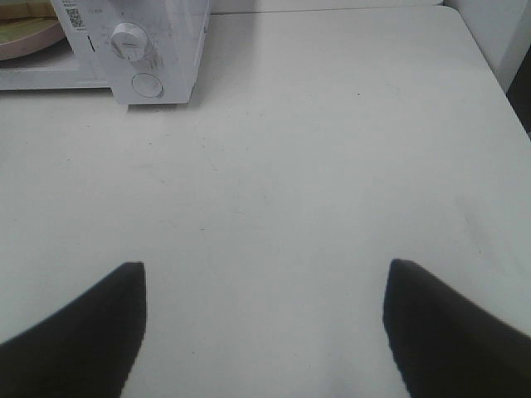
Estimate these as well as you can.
Measured across, the round button at (146, 84) comes to 4 centimetres.
Measured point to point, the round button at (146, 84) and the microwave at (135, 47) are 6 centimetres apart.
The microwave lies at roughly 44 centimetres from the camera.
The photo places the round button at (146, 84) at a depth of 50 centimetres.
